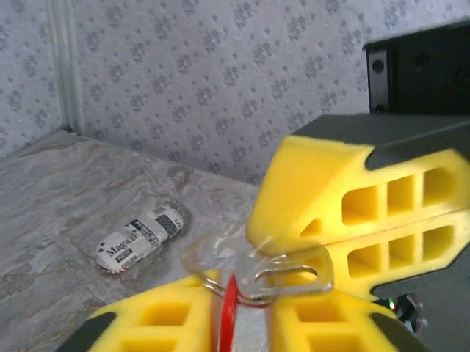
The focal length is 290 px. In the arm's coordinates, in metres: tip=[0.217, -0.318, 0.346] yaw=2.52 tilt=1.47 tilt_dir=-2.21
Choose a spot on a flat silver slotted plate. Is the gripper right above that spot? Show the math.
Flat silver slotted plate: pixel (290, 275)
Where the gripper would land: (242, 284)
Gap right in the picture ≈ 0.009 m
Gap up in the picture ≈ -0.009 m (as if seen from straight overhead; perspective puts the point's pixel above the landing spot)
Picture right, in the arm's axes = (cos(yaw), sin(yaw)) = (cos(2.52), sin(2.52)) = (-0.813, 0.582)
Picture up, in the arm's axes = (-sin(yaw), cos(yaw)) = (-0.582, -0.813)
Move = gap right * picture right + gap up * picture up = 0.009 * (-0.813, 0.582) + (-0.009) * (-0.582, -0.813) = (-0.002, 0.013) m
New position = tip + move = (0.217, -0.318) + (-0.002, 0.013) = (0.215, -0.305) m
Distance to move = sqrt((-0.002)^2 + 0.013^2) = 0.013 m
Lined up (within 0.02 m)? 0.013 < 0.02, so yes
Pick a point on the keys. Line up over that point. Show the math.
Keys: pixel (323, 276)
Where the gripper would land: (242, 284)
Gap right in the picture ≈ 0.017 m
Gap up in the picture ≈ -0.011 m (as if seen from straight overhead; perspective puts the point's pixel above the landing spot)
Picture right, in the arm's axes = (cos(yaw), sin(yaw)) = (cos(2.52), sin(2.52)) = (-0.813, 0.582)
Picture up, in the arm's axes = (-sin(yaw), cos(yaw)) = (-0.582, -0.813)
Move = gap right * picture right + gap up * picture up = 0.017 * (-0.813, 0.582) + (-0.011) * (-0.582, -0.813) = (-0.007, 0.019) m
New position = tip + move = (0.217, -0.318) + (-0.007, 0.019) = (0.210, -0.299) m
Distance to move = sqrt((-0.007)^2 + 0.019^2) = 0.02025 m
Lined up to begin with (within 0.02 m)? 0.02025 >= 0.02, so no
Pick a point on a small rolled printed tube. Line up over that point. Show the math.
Small rolled printed tube: pixel (139, 238)
Where the gripper would land: (242, 284)
Gap right in the picture ≈ -0.120 m
Gap up in the picture ≈ 0.282 m
Picture right, in the arm's axes = (cos(yaw), sin(yaw)) = (cos(2.52), sin(2.52)) = (-0.813, 0.582)
Picture up, in the arm's axes = (-sin(yaw), cos(yaw)) = (-0.582, -0.813)
Move = gap right * picture right + gap up * picture up = -0.120 * (-0.813, 0.582) + 0.282 * (-0.582, -0.813) = (-0.067, -0.299) m
New position = tip + move = (0.217, -0.318) + (-0.067, -0.299) = (0.150, -0.617) m
Distance to move = sqrt((-0.067)^2 + (-0.299)^2) = 0.306 m
Lined up to begin with (within 0.02 m)? 0.306 >= 0.02, so no
